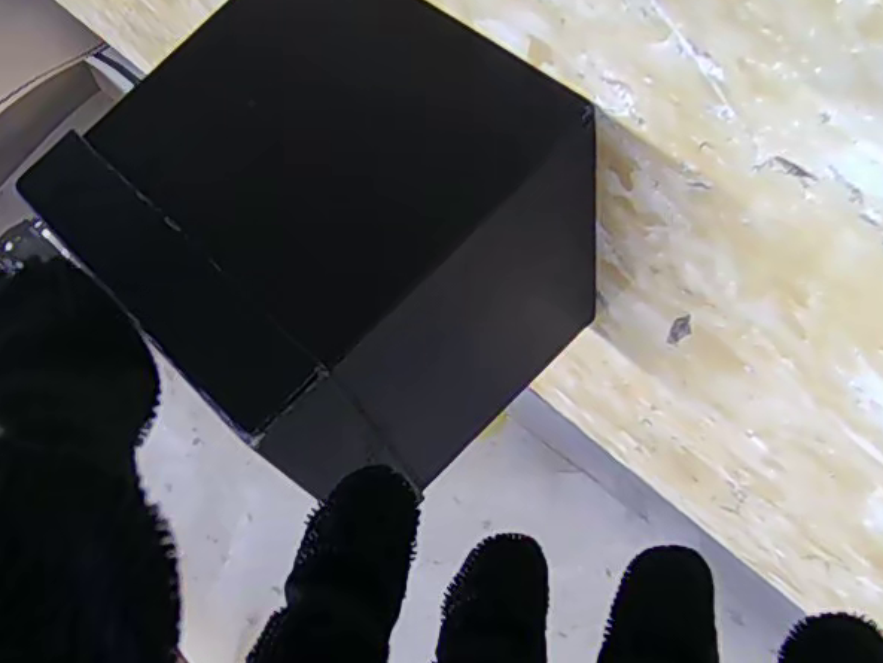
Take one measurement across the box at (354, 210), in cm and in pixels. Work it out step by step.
True size ≈ 15.0 cm
Endpoints: (179, 372), (518, 59)
Size in pixels = √((518 - 179)² + (372 - 59)²) = 461 px
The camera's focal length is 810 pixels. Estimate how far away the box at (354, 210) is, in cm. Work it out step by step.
Distance from the camera = focal length × true size / size in pixels = 810 × 15.0 / 461 = 26.4 cm
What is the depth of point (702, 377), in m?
0.347
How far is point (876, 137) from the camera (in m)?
0.182
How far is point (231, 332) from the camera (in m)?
0.258
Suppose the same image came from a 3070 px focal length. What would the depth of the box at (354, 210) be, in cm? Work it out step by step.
Distance from the camera = focal length × true size / size in pixels = 3070 × 15.0 / 461 = 99.9 cm
